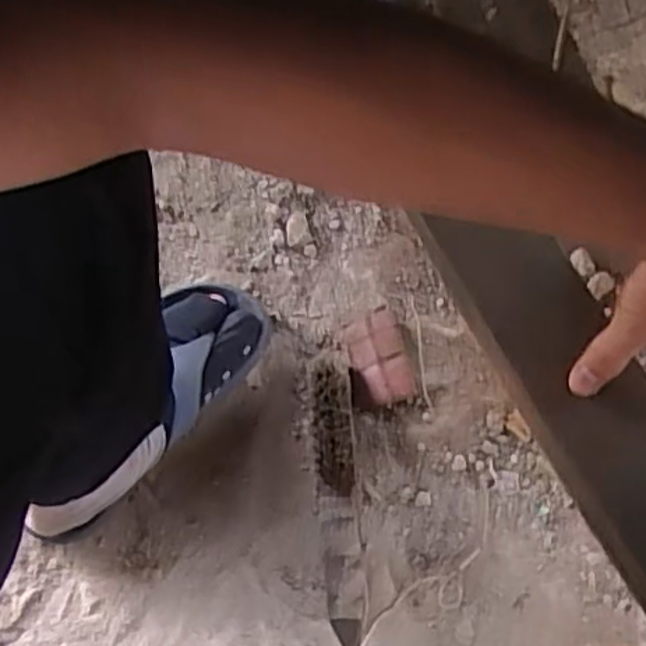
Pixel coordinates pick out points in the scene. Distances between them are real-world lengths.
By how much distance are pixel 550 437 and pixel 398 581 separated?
26.3cm

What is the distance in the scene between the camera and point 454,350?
0.667 metres

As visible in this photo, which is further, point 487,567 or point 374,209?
point 374,209

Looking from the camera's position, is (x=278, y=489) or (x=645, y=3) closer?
(x=278, y=489)

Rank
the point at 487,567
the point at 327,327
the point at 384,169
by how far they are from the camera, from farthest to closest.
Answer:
1. the point at 327,327
2. the point at 487,567
3. the point at 384,169

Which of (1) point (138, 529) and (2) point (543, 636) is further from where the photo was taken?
(1) point (138, 529)

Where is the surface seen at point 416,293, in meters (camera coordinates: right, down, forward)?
(0.083, -0.026, 0.686)

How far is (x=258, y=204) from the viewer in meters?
0.725

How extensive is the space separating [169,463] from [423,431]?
0.218 meters

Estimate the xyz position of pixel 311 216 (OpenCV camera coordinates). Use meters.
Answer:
(-0.009, -0.095, 0.714)

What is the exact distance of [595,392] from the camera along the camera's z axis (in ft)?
1.333

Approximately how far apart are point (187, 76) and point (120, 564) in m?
0.518

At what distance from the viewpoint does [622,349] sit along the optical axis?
1.249 feet

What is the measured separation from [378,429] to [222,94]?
0.461 metres

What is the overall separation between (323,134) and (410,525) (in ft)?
1.500

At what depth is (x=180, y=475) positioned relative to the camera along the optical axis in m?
0.667

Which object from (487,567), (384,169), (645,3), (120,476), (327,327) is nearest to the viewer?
(384,169)

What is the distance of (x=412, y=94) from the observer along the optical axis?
0.254 metres

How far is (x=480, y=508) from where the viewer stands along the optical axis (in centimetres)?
63.0

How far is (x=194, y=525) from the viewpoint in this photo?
0.648 metres

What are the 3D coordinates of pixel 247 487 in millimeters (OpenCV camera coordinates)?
(-62, 137, 651)

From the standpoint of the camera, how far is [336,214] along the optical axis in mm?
714

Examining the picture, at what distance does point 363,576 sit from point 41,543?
27.0 centimetres
